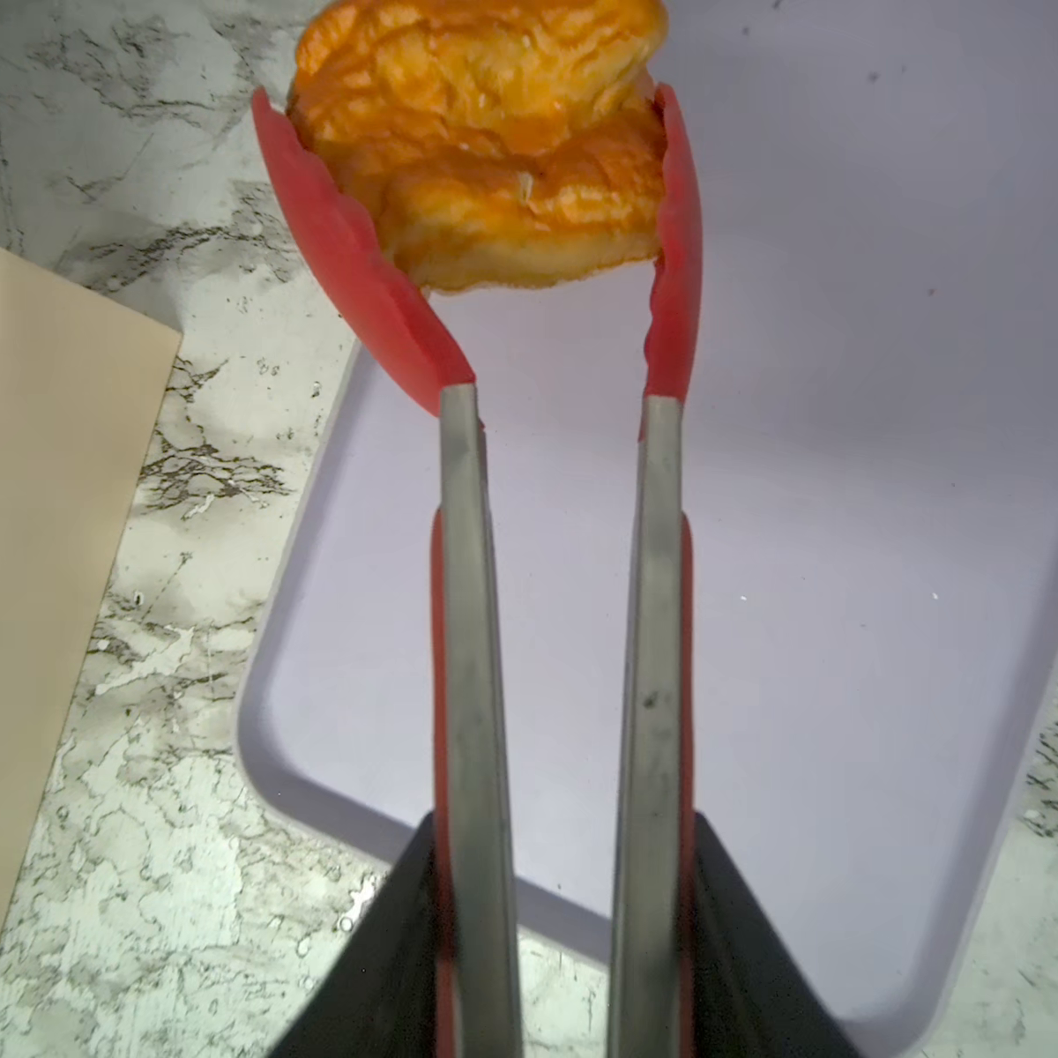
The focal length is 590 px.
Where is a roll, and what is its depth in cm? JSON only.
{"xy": [486, 137], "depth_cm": 12.5}
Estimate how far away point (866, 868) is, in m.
0.21
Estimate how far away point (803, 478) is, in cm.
22.0
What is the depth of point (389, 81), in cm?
12.4
